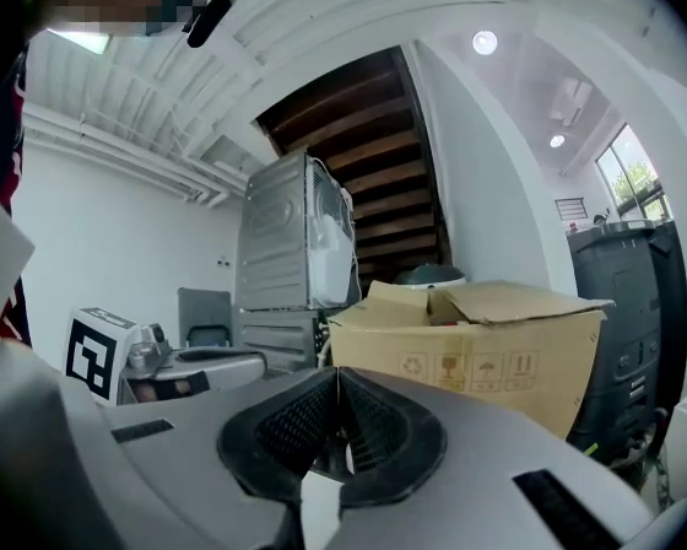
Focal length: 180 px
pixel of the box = 470,354
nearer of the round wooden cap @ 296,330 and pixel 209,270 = Round wooden cap not visible
